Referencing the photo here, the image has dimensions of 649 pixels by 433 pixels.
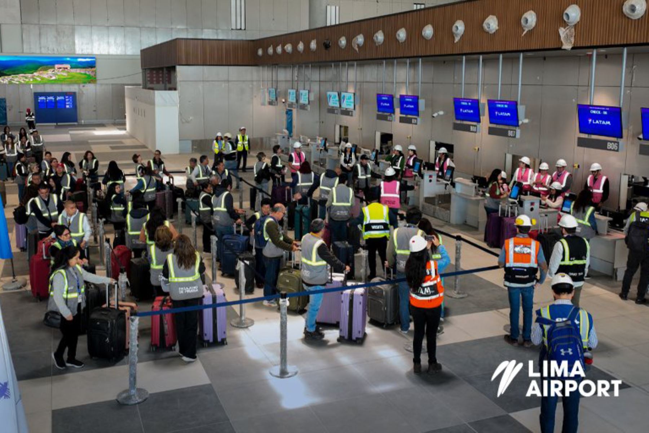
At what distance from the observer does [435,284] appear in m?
7.72

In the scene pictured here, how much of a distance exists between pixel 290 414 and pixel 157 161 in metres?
12.6

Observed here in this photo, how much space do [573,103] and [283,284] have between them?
920 centimetres

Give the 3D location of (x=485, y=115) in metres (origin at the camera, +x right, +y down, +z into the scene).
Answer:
(4.37, -2.74, 18.58)

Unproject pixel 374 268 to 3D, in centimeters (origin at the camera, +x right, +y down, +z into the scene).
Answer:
(85, 90, 1177)

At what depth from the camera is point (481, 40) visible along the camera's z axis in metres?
15.0

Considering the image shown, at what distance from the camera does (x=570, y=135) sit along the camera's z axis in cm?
1580

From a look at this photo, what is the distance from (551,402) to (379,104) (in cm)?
1563

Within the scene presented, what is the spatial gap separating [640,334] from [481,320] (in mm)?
2128

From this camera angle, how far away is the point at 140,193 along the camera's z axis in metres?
12.7

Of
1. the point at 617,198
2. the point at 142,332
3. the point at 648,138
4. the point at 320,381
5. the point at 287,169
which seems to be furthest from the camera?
the point at 287,169

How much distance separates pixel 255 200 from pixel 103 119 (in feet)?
114

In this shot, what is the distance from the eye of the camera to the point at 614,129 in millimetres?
12617

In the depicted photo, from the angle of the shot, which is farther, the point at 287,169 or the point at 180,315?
the point at 287,169

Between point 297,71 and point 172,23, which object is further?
point 172,23

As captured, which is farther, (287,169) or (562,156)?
(287,169)

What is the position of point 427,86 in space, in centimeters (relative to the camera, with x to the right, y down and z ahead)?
(323, -409, 2155)

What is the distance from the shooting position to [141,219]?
1166 cm

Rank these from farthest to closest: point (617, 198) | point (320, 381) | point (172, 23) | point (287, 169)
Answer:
point (172, 23) → point (287, 169) → point (617, 198) → point (320, 381)

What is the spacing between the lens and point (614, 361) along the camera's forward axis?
8.42 meters

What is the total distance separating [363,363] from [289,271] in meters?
2.24

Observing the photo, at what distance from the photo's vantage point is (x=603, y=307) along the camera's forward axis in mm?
10555

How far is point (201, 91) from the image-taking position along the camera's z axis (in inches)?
1262
